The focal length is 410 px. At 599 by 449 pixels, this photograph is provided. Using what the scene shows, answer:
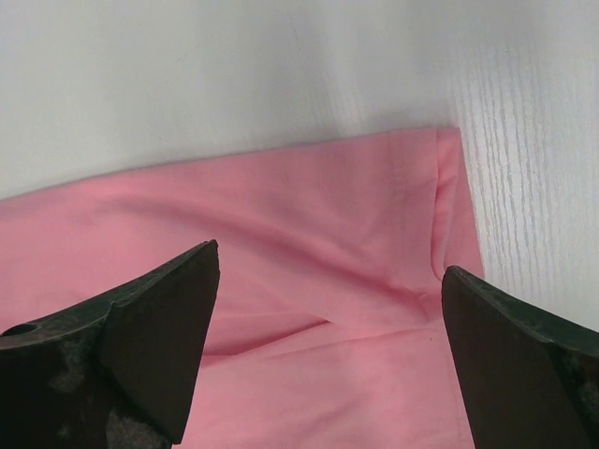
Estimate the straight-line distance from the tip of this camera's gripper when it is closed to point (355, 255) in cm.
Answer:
8.9

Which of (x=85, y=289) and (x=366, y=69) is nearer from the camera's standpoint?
(x=366, y=69)

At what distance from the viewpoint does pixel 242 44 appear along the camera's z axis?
21.9 cm

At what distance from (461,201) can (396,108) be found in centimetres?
6.1

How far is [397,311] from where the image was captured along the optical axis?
0.237 meters

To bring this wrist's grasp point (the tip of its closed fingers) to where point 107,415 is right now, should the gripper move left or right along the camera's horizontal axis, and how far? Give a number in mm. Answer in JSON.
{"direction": "left", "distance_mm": 47}

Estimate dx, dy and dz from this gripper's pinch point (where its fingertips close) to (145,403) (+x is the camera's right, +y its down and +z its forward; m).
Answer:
(-0.046, 0.025, -0.051)

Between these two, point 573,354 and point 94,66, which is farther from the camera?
point 94,66

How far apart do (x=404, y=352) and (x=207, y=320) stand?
0.482 ft

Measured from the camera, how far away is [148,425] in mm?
99

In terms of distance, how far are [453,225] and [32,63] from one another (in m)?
0.262

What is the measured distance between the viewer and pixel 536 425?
76 mm

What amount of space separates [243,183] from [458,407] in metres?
0.192

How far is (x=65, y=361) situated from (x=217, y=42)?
0.194 meters

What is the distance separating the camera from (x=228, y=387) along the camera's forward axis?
0.912 ft

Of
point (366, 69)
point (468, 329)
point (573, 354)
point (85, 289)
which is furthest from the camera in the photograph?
point (85, 289)

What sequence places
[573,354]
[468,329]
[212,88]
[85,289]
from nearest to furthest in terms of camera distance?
1. [573,354]
2. [468,329]
3. [212,88]
4. [85,289]

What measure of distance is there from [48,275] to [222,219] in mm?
135

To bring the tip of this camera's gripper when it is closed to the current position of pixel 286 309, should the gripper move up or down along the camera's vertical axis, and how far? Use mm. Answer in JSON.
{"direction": "down", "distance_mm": 35}

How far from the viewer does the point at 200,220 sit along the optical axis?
25.2 centimetres

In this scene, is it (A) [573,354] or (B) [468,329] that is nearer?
(A) [573,354]

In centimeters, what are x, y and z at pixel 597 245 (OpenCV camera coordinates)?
(16.1, 1.1, 20.4)

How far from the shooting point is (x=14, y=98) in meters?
0.258

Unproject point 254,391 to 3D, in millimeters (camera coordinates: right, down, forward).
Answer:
(-30, 112, 274)

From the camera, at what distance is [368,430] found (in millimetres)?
264

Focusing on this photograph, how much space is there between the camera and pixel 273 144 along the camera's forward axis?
22.9cm

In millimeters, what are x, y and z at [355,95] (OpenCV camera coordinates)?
(30, -68, 213)
